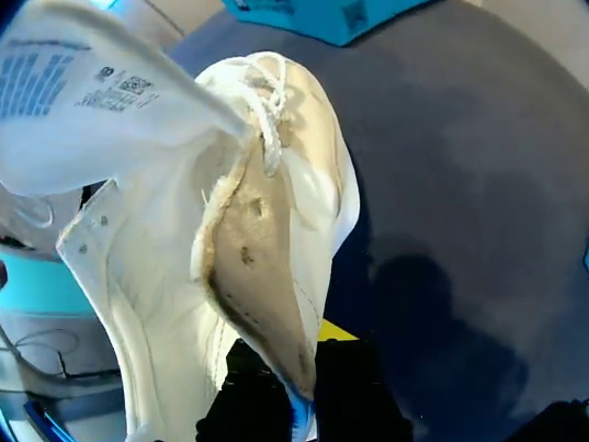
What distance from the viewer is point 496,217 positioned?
0.488 ft

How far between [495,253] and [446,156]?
0.101 m

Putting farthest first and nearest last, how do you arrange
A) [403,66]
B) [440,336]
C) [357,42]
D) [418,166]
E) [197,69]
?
1. [197,69]
2. [357,42]
3. [403,66]
4. [418,166]
5. [440,336]

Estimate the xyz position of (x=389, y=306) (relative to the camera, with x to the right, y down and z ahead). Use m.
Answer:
(0.081, 0.072, 0.174)

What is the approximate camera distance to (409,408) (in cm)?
14.1

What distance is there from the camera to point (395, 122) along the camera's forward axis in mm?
204

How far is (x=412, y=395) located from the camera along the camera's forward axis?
144 millimetres

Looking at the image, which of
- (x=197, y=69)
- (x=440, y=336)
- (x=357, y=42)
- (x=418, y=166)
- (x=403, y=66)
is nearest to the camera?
(x=440, y=336)

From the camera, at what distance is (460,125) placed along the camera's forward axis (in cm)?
17.6

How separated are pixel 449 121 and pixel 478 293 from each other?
0.169m

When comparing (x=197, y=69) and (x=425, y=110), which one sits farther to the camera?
(x=197, y=69)

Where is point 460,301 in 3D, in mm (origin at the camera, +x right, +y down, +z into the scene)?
(140, 67, 150)

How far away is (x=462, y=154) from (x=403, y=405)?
0.245m

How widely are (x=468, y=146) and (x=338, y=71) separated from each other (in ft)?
0.585

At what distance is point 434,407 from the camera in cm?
13.1

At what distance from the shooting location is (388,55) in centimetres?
22.2

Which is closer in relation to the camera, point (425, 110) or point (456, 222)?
point (456, 222)

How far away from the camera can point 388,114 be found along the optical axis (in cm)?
20.8

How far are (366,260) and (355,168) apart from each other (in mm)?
87

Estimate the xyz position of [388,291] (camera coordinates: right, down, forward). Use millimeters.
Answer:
(80, 59, 178)

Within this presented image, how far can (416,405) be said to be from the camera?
139 millimetres

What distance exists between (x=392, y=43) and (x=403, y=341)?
1.165 ft
